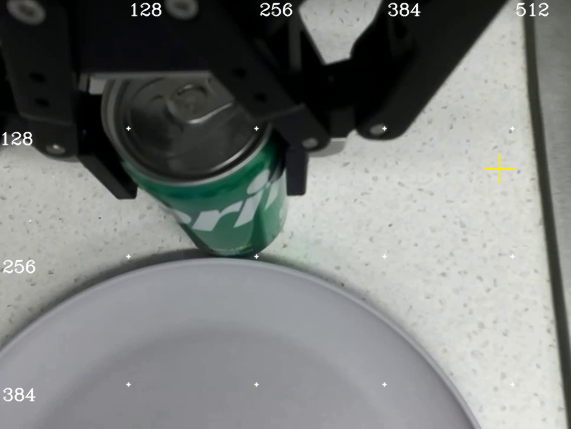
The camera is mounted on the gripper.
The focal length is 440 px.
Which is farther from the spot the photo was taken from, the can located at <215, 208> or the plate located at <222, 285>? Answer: Looking at the can located at <215, 208> and the plate located at <222, 285>, the one further back is the plate.
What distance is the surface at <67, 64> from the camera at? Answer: From where the picture was taken, the surface at <67, 64> is about 8.6 centimeters away.
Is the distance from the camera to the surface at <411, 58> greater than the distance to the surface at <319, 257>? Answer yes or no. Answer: No.
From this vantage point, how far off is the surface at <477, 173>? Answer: The camera sees the surface at <477, 173> at a depth of 23.7 centimeters.
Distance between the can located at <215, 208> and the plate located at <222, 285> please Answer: Straight-line distance, the can located at <215, 208> to the plate located at <222, 285>: 7.4 centimeters.
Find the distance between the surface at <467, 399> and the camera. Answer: In this image, the depth of the surface at <467, 399> is roughly 21.1 centimeters.
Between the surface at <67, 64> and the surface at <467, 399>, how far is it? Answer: A string stretched from the surface at <467, 399> to the surface at <67, 64> would measure 21.7 centimeters.
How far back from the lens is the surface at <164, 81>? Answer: In camera coordinates, the surface at <164, 81> has a depth of 14.3 centimeters.
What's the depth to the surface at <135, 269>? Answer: The image puts the surface at <135, 269> at a depth of 22.4 centimeters.
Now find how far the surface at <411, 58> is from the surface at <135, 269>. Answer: The straight-line distance between the surface at <135, 269> and the surface at <411, 58> is 17.9 centimeters.
